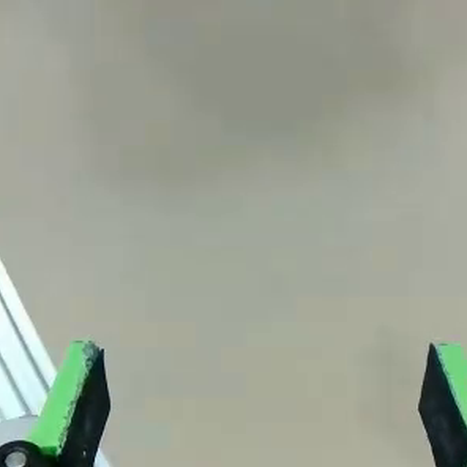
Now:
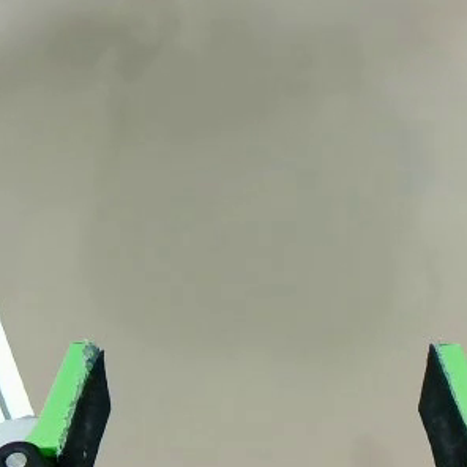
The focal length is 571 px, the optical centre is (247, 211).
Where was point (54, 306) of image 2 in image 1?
[91, 320]
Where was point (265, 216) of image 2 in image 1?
[296, 205]
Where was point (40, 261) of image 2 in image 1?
[69, 273]
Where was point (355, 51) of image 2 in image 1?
[374, 6]
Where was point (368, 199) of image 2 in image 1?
[400, 176]
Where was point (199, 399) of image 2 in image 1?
[248, 398]
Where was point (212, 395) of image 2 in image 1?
[260, 392]
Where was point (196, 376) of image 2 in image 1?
[242, 375]
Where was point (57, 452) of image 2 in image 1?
on the gripper
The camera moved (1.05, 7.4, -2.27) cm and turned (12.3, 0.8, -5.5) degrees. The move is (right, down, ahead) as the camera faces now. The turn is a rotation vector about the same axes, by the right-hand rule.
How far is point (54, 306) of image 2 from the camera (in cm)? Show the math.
Match in image 1: (91, 320)
Lens distortion: too large to triangulate
Depth ≈ 36.4 cm
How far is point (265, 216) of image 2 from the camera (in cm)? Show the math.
Match in image 1: (296, 205)
Lens distortion: small
With the camera's turn undone = (296, 205) rotated by (-12.3, -0.8, 5.5) degrees = (283, 333)
Disparity in y = 333 − 216 = 117 px
Pixels from centre = 333 − 211 = 122 px
Depth = (focal length × move down − pixels from centre × move ahead) ÷ disparity = (571 × 7.4 − 122 × (-2.27)) ÷ 117 = (4225.4 − (-276.94)) ÷ 117 = 4502.34 ÷ 117 = 38.5 cm
